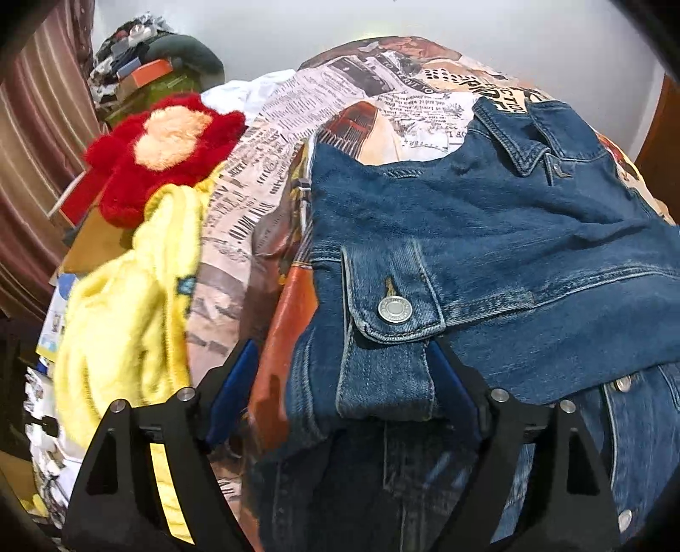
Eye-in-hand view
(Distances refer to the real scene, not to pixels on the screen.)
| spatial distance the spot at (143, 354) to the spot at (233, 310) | 7.1cm |
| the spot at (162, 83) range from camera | 78.3cm |
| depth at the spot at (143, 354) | 11.9cm |
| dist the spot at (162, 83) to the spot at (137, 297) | 135.9cm |
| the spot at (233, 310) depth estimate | 16.8cm |
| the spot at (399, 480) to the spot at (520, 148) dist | 28.4cm |
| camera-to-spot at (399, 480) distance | 10.4cm |
